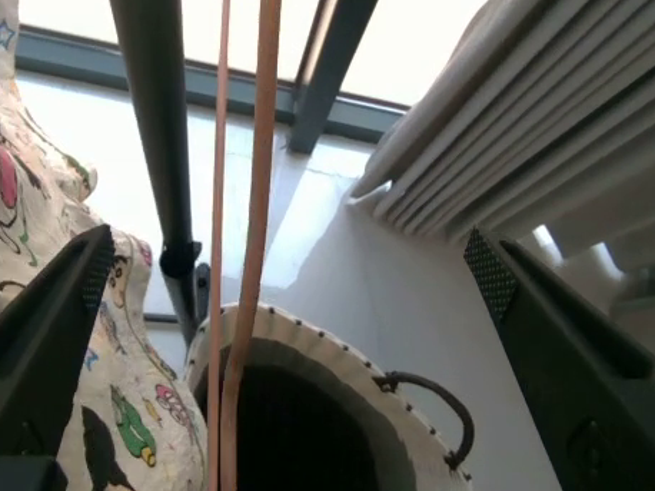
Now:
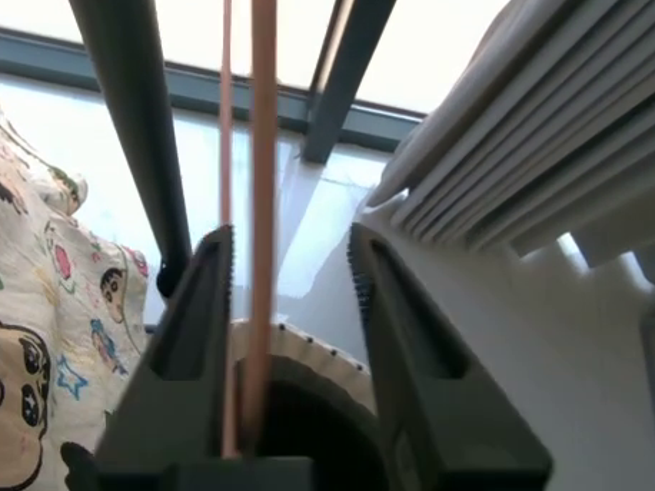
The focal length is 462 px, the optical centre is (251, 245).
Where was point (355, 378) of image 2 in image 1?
[342, 358]
